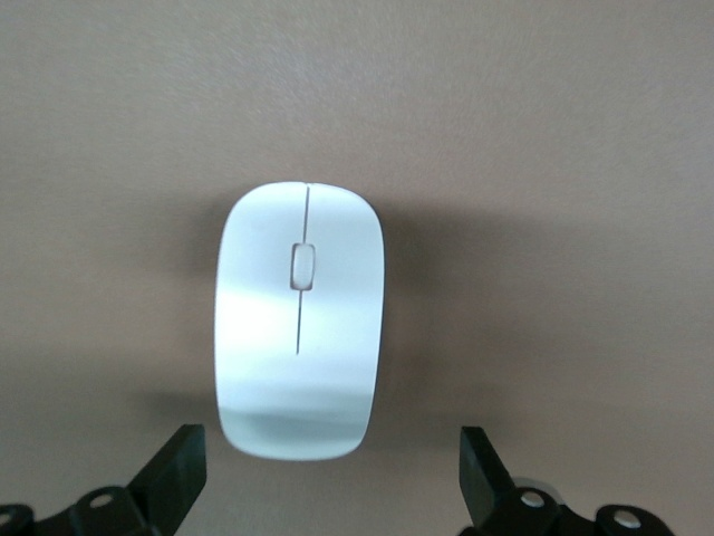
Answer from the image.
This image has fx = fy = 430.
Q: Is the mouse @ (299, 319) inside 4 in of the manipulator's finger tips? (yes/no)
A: Yes.
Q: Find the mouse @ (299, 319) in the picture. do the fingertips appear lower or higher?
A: Lower.
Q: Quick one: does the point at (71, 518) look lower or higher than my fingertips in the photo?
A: Lower.
